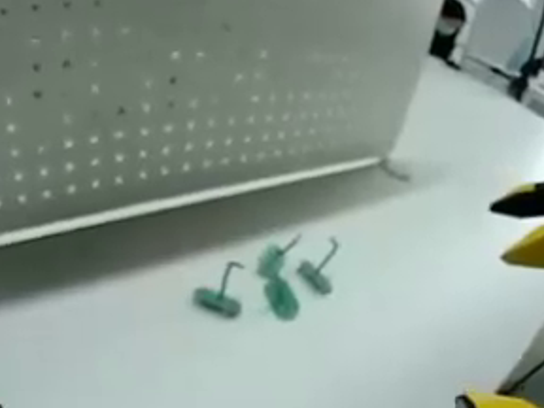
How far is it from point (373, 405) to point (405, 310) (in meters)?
0.126

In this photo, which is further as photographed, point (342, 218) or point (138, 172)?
point (342, 218)

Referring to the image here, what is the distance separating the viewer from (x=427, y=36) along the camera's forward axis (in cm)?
56.3

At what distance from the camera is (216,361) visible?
12.11 inches

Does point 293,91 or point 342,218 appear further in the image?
point 342,218

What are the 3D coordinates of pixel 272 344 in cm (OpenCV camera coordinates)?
(0.2, 12.2, 33.5)

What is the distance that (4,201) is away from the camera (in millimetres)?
321

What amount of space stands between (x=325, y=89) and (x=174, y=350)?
1.173 feet

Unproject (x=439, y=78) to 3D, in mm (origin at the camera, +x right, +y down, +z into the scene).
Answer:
(693, -511, 1493)

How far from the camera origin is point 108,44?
0.303 metres

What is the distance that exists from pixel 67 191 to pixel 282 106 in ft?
0.859

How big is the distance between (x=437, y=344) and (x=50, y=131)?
1.401 ft

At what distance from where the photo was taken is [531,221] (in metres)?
0.656

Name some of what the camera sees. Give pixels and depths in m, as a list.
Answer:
- perforated mounting plate (125, 38): 0.309 m

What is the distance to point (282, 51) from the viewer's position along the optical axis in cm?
42.1

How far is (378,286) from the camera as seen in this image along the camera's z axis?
42.5cm

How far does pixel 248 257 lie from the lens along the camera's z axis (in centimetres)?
41.8

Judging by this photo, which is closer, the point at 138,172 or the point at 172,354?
the point at 172,354
